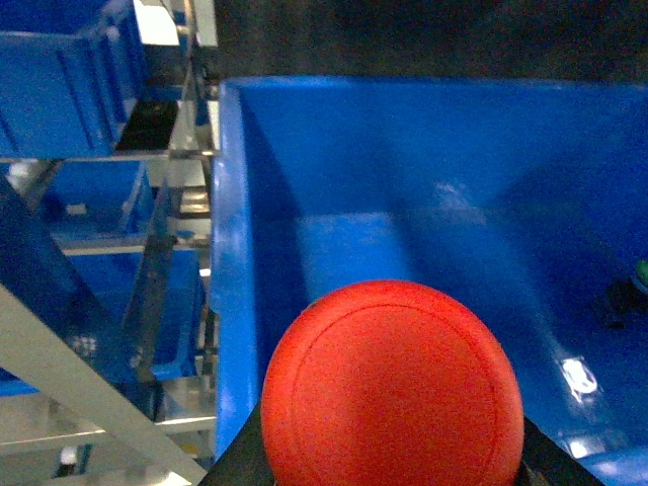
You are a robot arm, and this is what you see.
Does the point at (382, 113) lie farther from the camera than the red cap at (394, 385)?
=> Yes
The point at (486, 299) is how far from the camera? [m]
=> ~0.442 m
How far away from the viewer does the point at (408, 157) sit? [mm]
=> ~450 mm
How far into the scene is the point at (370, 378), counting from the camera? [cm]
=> ~6.4 cm
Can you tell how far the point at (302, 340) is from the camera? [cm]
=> ~6.6 cm
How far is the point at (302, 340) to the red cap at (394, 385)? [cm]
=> ~1.6 cm
